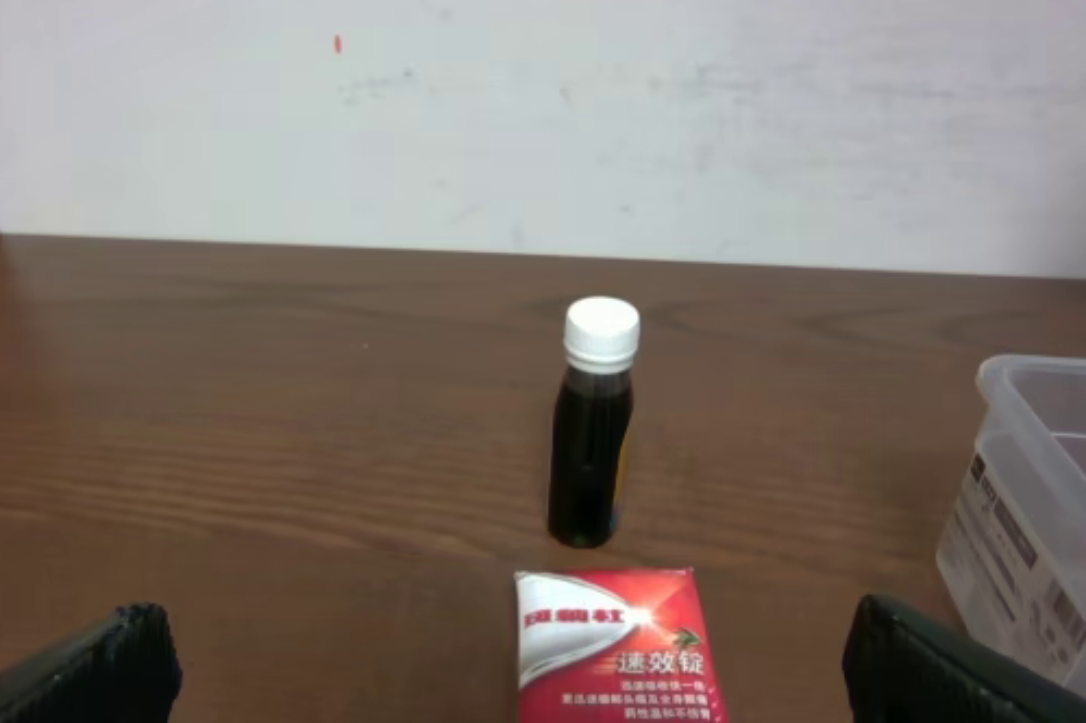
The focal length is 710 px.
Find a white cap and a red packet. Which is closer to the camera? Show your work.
White cap: pixel (603, 319), depth ≈ 28.1 cm
Red packet: pixel (623, 706), depth ≈ 22.4 cm
Depths: 22.4 < 28.1
Closer to the camera: red packet
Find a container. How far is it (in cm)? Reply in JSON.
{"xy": [1063, 545], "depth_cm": 22.8}
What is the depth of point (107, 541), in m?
0.34
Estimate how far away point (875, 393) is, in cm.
43.4
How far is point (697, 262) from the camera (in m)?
0.60
